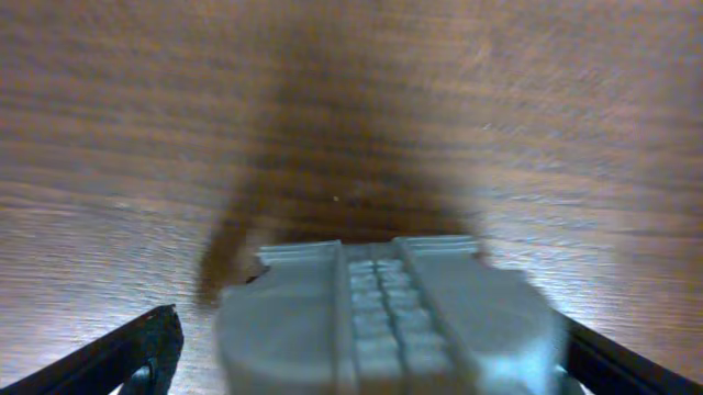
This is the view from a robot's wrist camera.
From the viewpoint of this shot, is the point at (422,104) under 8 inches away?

Yes

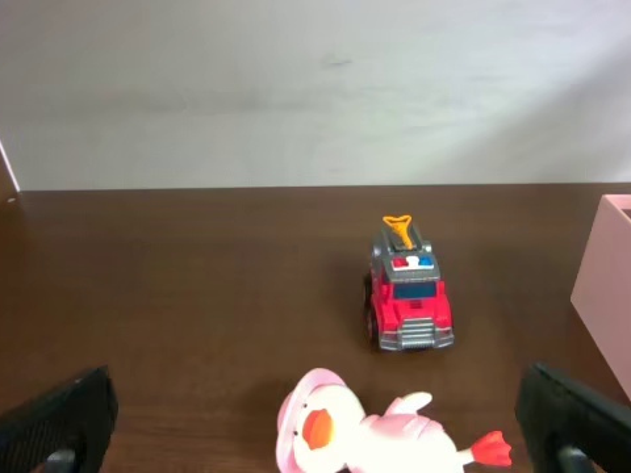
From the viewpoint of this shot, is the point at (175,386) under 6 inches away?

No

